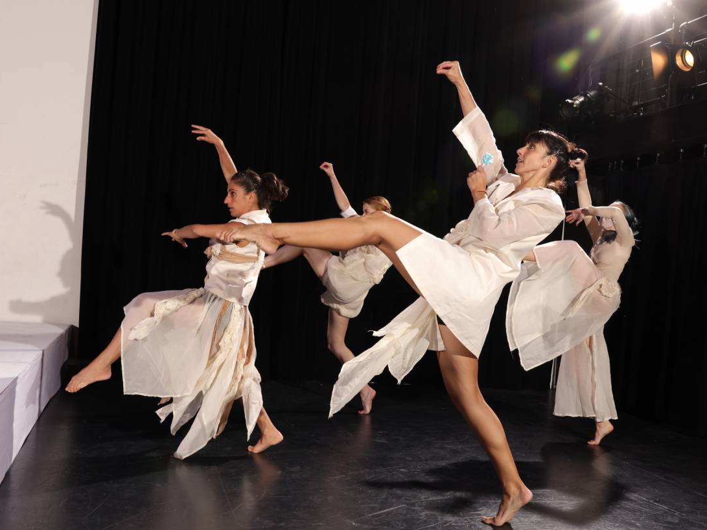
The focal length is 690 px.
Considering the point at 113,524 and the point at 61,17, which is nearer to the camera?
the point at 113,524

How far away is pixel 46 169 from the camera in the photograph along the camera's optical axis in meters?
5.00

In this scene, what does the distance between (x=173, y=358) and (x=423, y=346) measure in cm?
112

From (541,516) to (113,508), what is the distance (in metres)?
1.55

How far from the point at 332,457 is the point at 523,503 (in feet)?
3.32

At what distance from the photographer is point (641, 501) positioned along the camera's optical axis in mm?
2877

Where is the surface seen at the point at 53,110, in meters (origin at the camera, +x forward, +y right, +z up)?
(5.02, -2.22, 1.15)

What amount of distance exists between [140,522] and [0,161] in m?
3.67

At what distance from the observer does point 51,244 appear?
5.01 m

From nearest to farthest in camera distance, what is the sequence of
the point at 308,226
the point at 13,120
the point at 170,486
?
the point at 308,226 → the point at 170,486 → the point at 13,120

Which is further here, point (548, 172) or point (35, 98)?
point (35, 98)

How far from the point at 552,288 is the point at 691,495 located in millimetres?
1102

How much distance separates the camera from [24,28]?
4996 mm

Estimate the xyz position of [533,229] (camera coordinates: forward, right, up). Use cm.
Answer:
(247, 64, 13)

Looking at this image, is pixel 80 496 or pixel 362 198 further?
pixel 362 198

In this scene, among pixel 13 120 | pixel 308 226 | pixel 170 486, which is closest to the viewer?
pixel 308 226

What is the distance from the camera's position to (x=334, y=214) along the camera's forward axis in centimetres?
531

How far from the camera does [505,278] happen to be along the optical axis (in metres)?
2.49

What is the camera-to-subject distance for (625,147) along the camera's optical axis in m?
4.97

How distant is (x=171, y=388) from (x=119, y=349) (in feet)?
1.19

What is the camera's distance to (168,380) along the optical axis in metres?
2.99

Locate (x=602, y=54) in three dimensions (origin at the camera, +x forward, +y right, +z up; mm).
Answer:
(5803, 2074, 1754)

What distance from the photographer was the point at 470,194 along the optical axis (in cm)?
549
